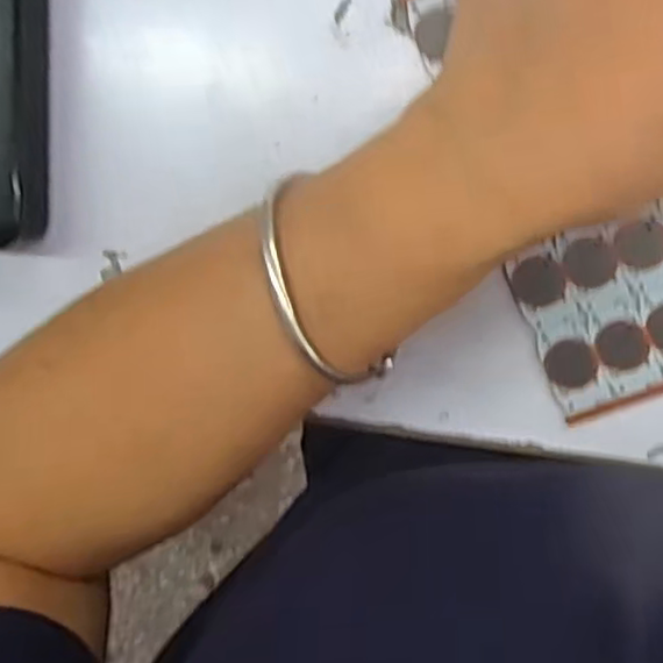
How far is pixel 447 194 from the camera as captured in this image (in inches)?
8.25

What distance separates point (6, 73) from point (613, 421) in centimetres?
24.2

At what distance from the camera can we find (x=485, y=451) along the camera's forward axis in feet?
0.924

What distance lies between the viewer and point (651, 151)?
204 mm

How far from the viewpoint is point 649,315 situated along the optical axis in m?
0.258

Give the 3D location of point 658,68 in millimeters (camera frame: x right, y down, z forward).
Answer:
(90, -72, 198)

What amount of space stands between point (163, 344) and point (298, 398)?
43 millimetres

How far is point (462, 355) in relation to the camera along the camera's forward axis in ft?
0.901

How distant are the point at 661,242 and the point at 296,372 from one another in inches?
5.05

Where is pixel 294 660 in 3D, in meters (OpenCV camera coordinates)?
(-0.008, 0.078, 0.207)

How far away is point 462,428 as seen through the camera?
0.283 m

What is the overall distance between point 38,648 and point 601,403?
0.185 metres

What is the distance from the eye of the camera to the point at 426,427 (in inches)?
11.17

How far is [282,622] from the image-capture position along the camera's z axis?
8.51 inches

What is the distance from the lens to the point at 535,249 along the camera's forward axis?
0.852ft

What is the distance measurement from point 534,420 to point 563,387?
1.6 centimetres

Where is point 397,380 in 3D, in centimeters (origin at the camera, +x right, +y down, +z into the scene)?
(2.4, 1.6, 28.2)
